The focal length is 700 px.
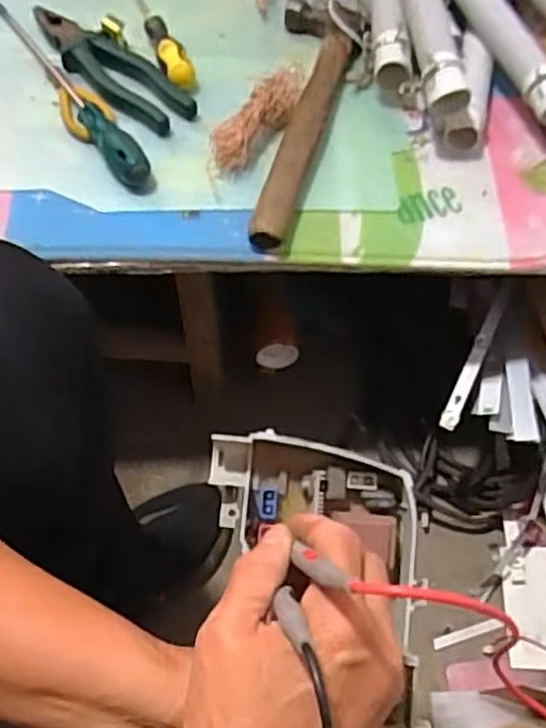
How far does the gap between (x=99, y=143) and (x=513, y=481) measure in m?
0.521

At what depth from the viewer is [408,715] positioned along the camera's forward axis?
34.9 centimetres

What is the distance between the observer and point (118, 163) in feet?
1.953

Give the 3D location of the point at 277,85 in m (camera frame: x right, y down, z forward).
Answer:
(0.005, -0.241, 0.647)

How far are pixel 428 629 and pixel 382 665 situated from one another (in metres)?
0.484

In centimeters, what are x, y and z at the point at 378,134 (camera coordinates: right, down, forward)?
(9.8, -20.5, 66.2)

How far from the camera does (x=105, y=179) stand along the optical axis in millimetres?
601

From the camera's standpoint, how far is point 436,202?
2.048 feet

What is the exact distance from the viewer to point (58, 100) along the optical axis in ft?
2.138

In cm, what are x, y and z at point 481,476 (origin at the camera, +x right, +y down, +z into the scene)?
(22.6, 12.5, 74.1)

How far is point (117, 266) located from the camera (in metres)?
0.580

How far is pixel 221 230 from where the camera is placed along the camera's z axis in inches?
23.30

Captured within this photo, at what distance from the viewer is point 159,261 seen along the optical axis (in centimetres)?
58.0

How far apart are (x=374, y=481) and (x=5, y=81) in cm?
52.3

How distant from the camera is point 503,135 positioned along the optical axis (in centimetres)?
67.7

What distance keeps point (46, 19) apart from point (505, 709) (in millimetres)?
782
